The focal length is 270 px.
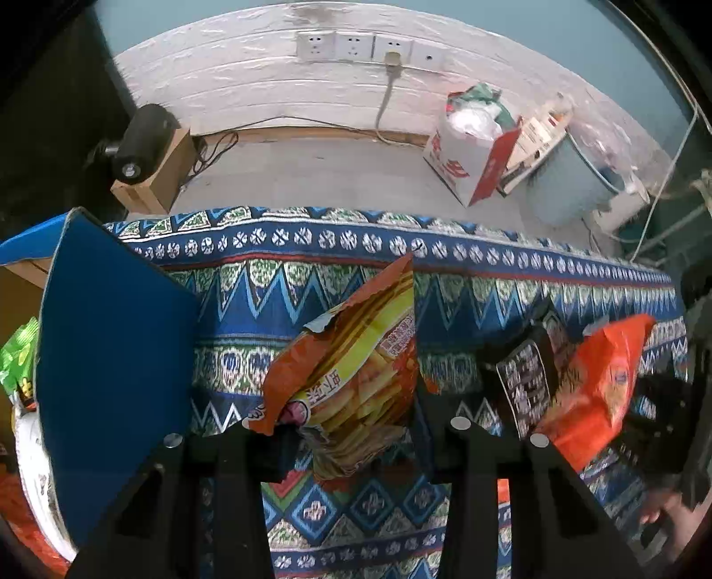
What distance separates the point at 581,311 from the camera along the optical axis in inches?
7.11

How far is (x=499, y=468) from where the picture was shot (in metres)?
0.058

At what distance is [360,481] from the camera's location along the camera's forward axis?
0.136m

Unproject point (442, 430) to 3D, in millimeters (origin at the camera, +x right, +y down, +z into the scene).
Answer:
(27, 41, 75)

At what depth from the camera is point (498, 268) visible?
0.172 m

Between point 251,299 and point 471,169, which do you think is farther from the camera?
point 471,169

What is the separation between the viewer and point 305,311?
0.498ft

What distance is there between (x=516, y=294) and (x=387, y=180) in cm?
56.2

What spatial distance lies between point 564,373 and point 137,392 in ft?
0.783

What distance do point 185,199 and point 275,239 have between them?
2.098 ft

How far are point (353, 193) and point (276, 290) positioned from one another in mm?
543

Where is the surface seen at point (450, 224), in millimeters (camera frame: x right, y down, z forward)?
(65, -51, 173)

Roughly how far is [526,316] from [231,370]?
20.3 centimetres

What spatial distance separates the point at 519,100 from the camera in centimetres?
46.9

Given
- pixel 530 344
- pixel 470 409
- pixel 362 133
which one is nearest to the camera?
pixel 530 344

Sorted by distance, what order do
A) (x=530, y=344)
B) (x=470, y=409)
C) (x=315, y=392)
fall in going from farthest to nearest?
(x=470, y=409) → (x=530, y=344) → (x=315, y=392)

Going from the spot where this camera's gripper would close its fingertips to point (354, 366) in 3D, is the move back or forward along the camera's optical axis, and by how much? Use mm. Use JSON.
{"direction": "back", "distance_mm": 51}

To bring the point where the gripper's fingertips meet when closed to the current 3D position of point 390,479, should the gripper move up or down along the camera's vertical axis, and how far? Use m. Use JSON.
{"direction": "down", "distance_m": 0.074}

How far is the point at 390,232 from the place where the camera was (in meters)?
0.166

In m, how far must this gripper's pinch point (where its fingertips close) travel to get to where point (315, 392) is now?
0.059

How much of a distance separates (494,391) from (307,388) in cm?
12.0

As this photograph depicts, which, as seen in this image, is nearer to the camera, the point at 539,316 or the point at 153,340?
the point at 153,340

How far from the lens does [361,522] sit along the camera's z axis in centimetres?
12.7

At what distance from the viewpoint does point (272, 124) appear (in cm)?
62.5

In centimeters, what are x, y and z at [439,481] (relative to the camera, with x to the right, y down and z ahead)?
(2.4, 5.2, 6.3)

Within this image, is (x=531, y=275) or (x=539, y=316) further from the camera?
(x=531, y=275)

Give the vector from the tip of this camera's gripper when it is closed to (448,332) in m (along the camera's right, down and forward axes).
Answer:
(0.061, -0.014, 0.037)
